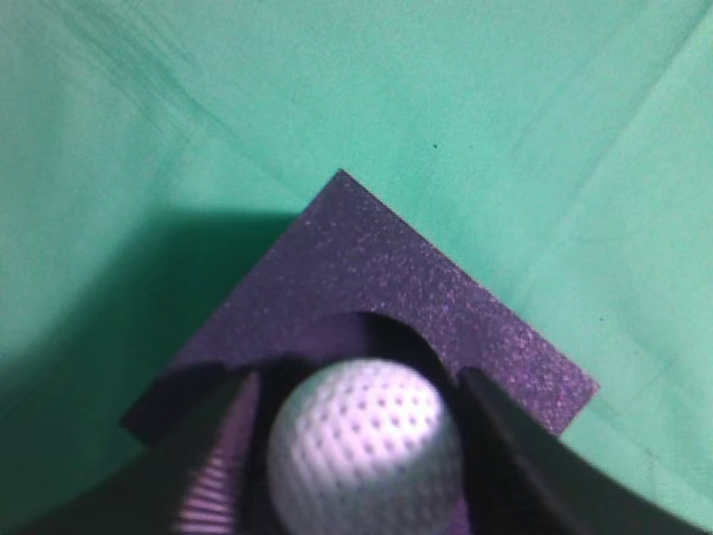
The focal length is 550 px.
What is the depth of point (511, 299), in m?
0.225
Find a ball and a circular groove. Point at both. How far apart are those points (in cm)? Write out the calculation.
Ball: pixel (365, 448), depth ≈ 9.8 cm
Circular groove: pixel (384, 333), depth ≈ 12.4 cm
Difference in the image plane ≈ 1.7 cm
Depth difference = 12.4 - 9.8 = 2.6 cm
Distance = sqrt(difference in the image plane^2 + depth difference^2) = sqrt(1.7^2 + 2.6^2) = 3.1 cm
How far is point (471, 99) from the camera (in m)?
0.233
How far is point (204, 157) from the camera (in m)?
0.221
